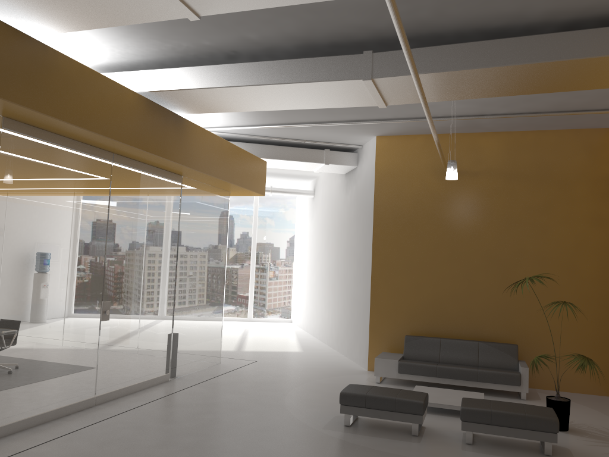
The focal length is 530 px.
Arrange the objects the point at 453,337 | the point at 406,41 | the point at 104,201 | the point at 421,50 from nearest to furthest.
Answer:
the point at 406,41
the point at 421,50
the point at 104,201
the point at 453,337

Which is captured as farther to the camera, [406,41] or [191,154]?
[191,154]

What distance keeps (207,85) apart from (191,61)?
2.07 feet

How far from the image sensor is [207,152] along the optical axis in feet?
27.5

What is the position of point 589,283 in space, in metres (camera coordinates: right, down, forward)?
(4.80, 0.93, 8.90)

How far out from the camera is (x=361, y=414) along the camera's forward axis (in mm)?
6293

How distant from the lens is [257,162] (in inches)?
404

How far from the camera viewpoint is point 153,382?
796 centimetres

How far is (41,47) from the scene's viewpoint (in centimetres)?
520

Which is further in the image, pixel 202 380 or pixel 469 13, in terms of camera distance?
pixel 202 380

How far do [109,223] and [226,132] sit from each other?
4.15 meters

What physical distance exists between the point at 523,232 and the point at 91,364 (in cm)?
724

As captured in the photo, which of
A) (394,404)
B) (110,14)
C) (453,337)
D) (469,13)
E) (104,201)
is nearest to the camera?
(110,14)

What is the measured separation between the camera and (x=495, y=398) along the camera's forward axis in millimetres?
8148

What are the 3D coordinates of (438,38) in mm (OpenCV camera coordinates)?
(1495, -2118, 5880)

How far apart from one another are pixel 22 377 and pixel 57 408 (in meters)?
0.72

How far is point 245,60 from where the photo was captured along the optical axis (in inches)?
267

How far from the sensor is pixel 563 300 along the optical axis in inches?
355

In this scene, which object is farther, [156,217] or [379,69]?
[156,217]

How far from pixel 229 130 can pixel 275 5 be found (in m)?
5.96

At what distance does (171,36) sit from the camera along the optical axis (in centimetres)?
615

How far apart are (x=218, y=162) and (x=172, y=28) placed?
3.01 m

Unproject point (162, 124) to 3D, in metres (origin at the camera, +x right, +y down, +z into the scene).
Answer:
(-1.94, -1.42, 7.17)
